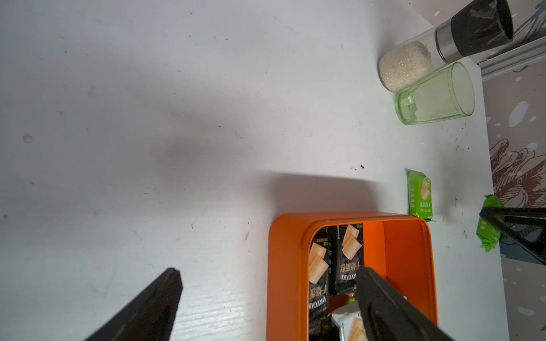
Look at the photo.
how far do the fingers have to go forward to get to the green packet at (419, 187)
Roughly 7.8 in
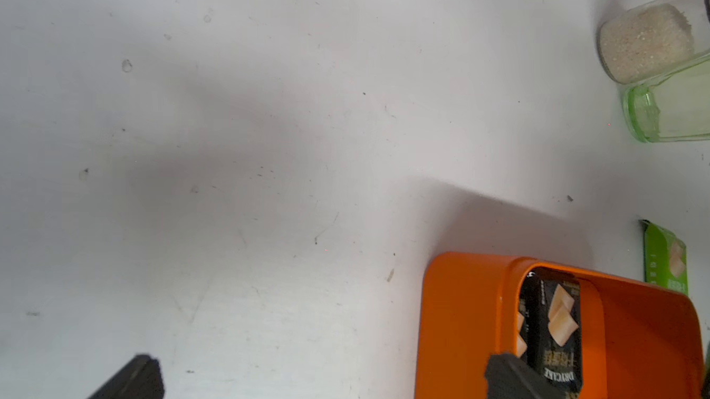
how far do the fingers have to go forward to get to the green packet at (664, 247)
Roughly 7.5 in
